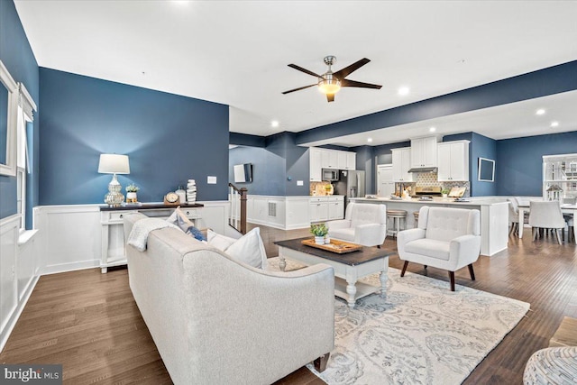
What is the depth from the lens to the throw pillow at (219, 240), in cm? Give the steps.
Edges: (206, 230), (235, 241)
Actual span across the view: about 22.0 cm
Span in the image = sqrt((235 - 206)^2 + (241 - 230)^2) = 31 px
Focal length: about 270 px
Distance = focal length * actual span / span in the image = 270 * 22.0 / 31 = 191.6 cm
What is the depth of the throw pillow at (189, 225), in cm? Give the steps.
Edges: (174, 210), (206, 241)
Actual span across the view: about 39.2 cm
Span in the image = sqrt((206 - 174)^2 + (241 - 210)^2) = 45 px
Distance = focal length * actual span / span in the image = 270 * 39.2 / 45 = 235.2 cm
